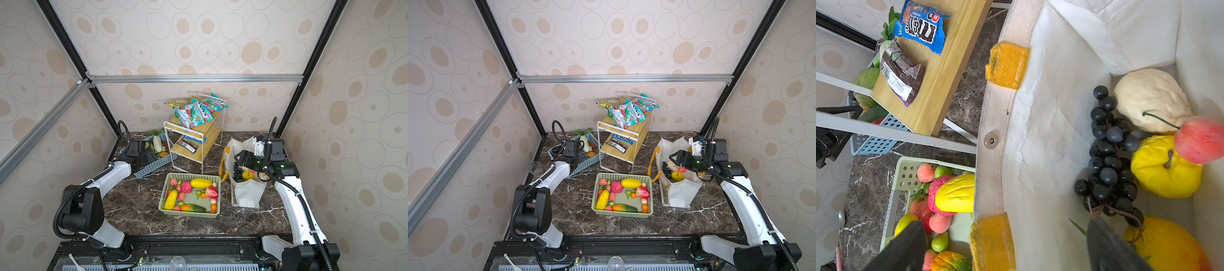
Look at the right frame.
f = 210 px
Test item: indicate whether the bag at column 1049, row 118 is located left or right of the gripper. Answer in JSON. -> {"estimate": "right"}
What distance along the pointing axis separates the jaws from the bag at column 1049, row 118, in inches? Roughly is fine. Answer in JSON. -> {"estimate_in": 6}
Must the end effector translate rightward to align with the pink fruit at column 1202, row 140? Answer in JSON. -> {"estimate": true}
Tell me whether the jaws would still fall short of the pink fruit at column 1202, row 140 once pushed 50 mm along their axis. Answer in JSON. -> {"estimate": true}
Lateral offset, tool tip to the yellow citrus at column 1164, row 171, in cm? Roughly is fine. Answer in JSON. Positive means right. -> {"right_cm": 17}
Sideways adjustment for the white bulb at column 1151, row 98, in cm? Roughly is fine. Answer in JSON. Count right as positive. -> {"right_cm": 16}
